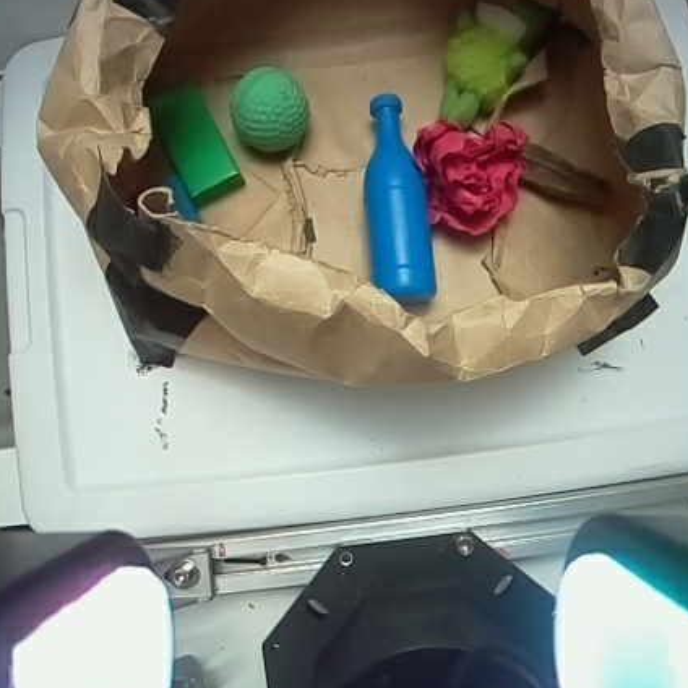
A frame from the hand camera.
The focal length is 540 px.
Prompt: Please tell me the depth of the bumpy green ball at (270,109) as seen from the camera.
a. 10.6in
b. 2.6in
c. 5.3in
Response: a

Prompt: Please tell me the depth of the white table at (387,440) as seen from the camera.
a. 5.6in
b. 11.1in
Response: b

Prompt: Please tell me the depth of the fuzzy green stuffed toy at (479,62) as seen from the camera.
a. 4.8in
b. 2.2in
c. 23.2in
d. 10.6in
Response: d

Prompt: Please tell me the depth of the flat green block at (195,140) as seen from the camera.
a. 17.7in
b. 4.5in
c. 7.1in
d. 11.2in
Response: d

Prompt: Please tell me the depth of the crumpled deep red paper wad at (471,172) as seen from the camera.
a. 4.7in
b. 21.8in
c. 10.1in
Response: c

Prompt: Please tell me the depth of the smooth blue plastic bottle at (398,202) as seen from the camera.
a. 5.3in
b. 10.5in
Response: b

